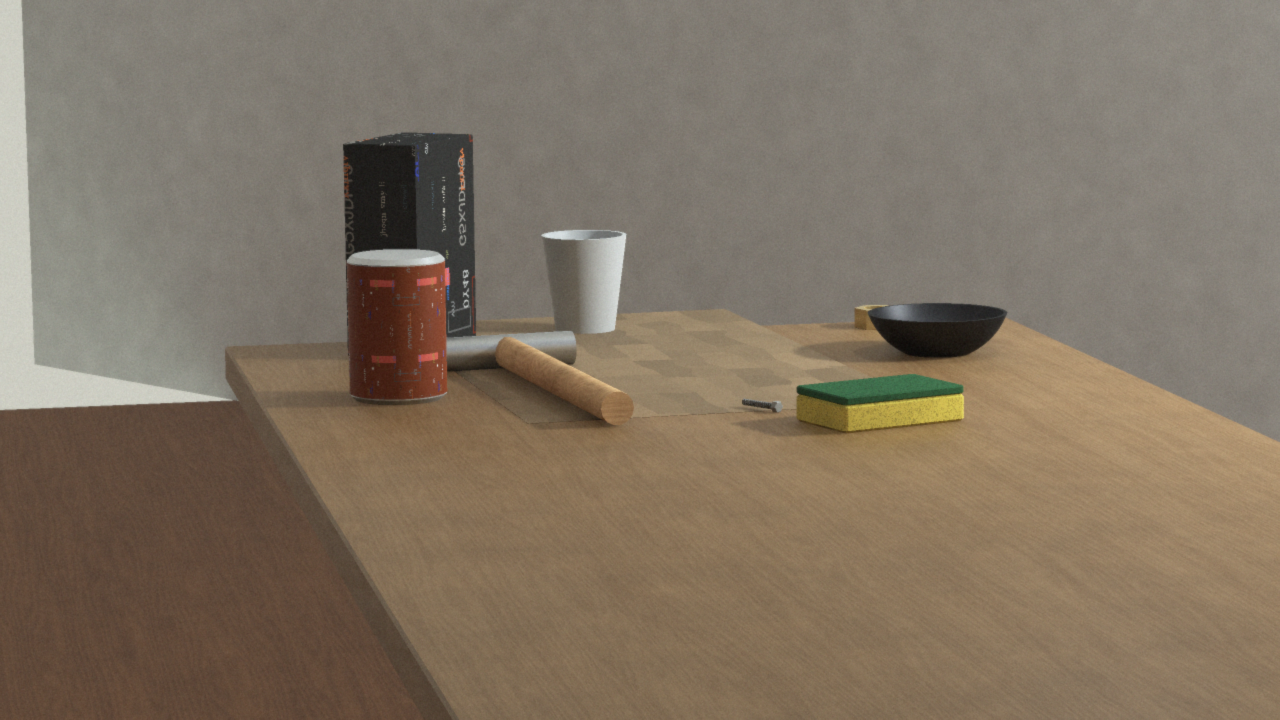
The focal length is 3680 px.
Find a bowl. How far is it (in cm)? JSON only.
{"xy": [937, 327], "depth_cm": 293.9}
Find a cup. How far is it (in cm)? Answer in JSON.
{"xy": [584, 278], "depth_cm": 311.2}
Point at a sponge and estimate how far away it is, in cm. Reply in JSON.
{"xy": [879, 403], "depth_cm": 263.0}
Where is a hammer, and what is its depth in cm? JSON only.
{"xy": [542, 368], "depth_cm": 280.3}
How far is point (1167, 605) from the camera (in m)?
2.052
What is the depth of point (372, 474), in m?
2.480
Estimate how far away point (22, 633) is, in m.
5.323
